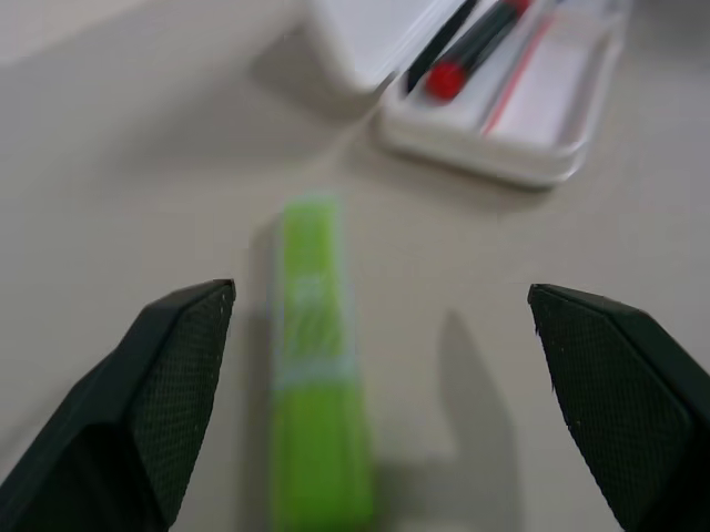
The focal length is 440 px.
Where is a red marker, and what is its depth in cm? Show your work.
Position in the image: (449, 74)
Opposite edges: (464, 34), (489, 55)
Size in the image = √((489 - 464)² + (55 - 34)²) = 33 px
Actual size ≈ 1.7 cm
Depth = focal length · actual size / size in the image = 440 · 1.7 / 33 = 22.7 cm
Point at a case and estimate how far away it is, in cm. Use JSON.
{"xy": [518, 126], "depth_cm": 20.7}
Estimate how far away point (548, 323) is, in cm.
9.6
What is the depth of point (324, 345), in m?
0.123
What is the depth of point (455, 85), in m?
0.211
